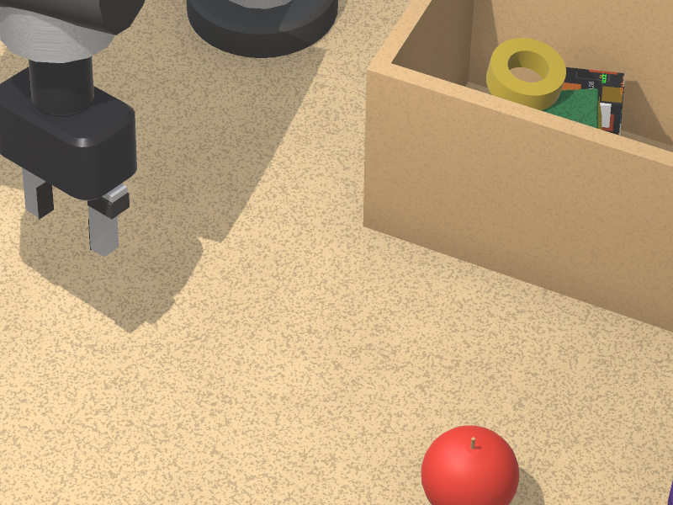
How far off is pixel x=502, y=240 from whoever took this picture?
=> 1.54 m
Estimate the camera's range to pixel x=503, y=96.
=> 1.52 m
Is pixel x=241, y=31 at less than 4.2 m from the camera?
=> yes
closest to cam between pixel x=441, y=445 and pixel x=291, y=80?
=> pixel x=441, y=445
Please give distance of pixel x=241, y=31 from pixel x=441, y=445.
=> 0.48 m
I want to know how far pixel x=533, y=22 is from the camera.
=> 1.63 m
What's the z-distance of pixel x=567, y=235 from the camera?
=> 1.51 m
